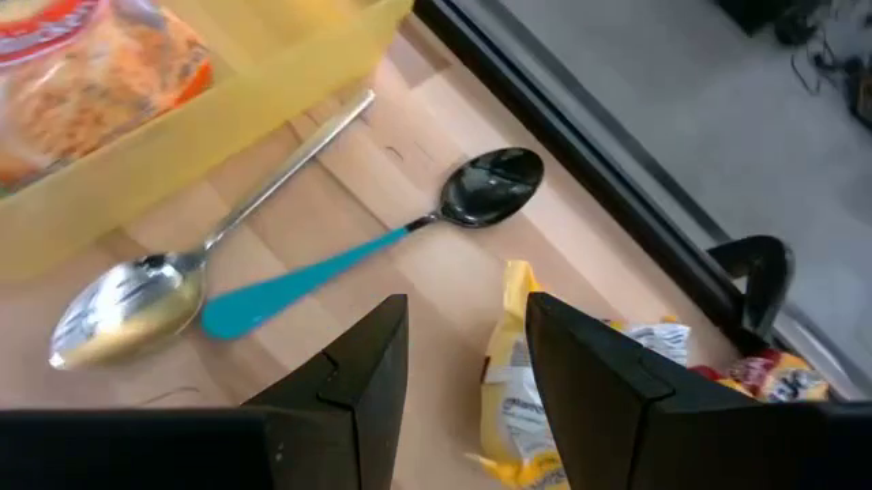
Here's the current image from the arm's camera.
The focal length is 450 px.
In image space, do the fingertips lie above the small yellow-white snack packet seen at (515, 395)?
Yes
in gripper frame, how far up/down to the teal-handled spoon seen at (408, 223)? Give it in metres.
Down 0.023 m
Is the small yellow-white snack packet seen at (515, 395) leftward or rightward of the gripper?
Right
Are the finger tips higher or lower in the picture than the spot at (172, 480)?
Higher
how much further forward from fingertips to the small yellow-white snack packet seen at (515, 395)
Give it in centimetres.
6.4 cm
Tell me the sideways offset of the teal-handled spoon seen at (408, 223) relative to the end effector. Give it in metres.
Left 0.025 m
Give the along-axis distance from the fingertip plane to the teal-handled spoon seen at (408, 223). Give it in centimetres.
14.5 cm
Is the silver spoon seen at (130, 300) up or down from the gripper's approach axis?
Down
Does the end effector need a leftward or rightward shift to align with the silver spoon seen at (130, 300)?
Left
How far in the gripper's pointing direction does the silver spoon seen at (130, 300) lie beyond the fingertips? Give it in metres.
0.065 m
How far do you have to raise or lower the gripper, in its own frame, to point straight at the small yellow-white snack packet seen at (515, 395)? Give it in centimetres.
Down 7.7 cm
